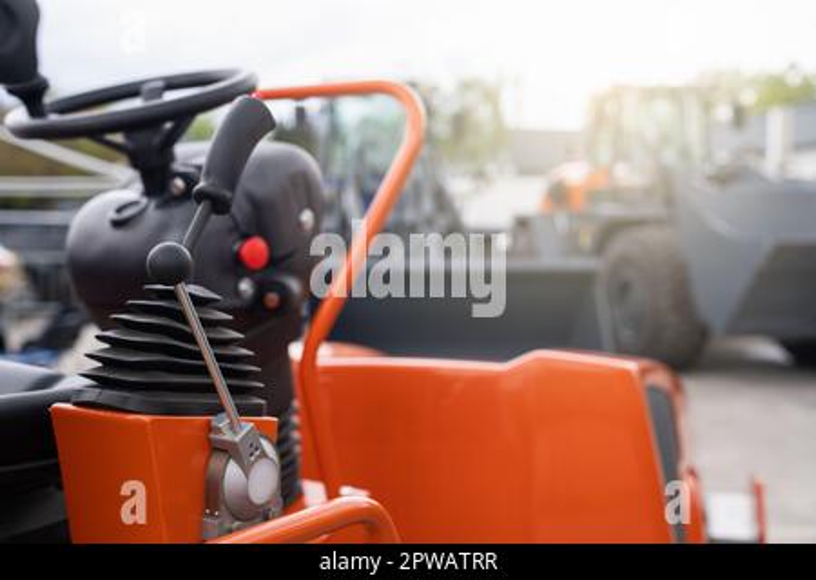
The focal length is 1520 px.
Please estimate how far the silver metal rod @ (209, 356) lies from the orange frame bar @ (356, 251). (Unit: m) 0.40 m
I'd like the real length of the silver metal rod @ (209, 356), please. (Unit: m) 0.19 m
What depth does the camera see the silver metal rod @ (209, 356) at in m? 1.79 m
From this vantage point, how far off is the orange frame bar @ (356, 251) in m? 2.14 m
